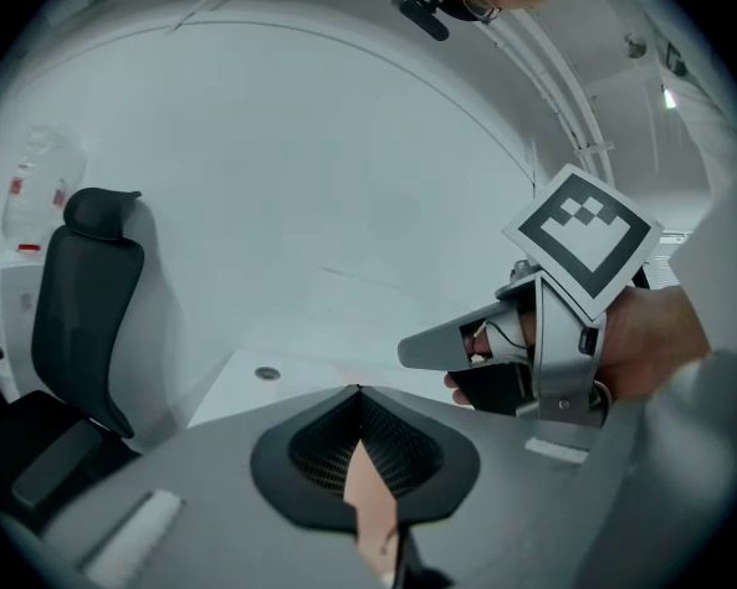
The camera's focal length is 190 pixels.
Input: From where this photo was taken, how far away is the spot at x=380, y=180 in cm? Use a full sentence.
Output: The range from the camera to the spot at x=380, y=180 is 62.3 cm.
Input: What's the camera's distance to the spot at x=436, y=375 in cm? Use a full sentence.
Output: The distance between the lens and the spot at x=436, y=375 is 76.6 cm.
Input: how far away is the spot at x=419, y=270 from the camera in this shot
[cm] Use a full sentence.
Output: The range from the camera to the spot at x=419, y=270 is 71.4 cm.
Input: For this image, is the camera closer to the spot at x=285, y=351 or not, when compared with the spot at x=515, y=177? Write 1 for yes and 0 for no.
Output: 1
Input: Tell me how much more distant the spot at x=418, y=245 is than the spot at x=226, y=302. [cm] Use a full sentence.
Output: Depth-wise, the spot at x=418, y=245 exceeds the spot at x=226, y=302 by 22.9 cm.
